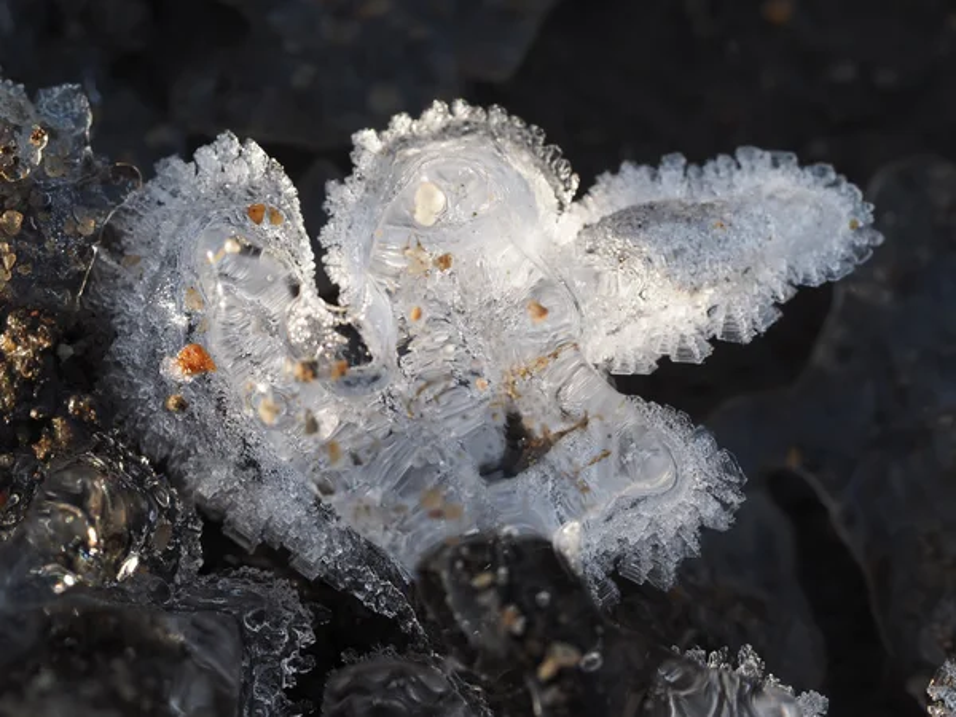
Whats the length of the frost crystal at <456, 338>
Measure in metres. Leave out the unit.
0.020
